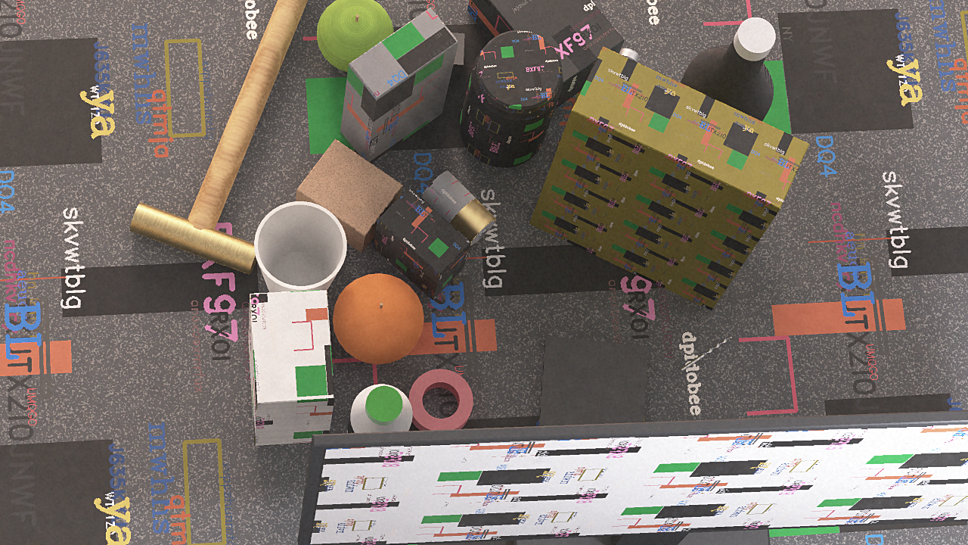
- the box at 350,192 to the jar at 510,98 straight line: 0.17 m
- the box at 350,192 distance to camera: 2.13 m
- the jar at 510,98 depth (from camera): 2.06 m
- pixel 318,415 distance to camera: 2.02 m
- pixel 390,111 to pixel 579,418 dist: 0.31 m
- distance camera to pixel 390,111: 2.09 m
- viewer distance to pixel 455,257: 2.09 m
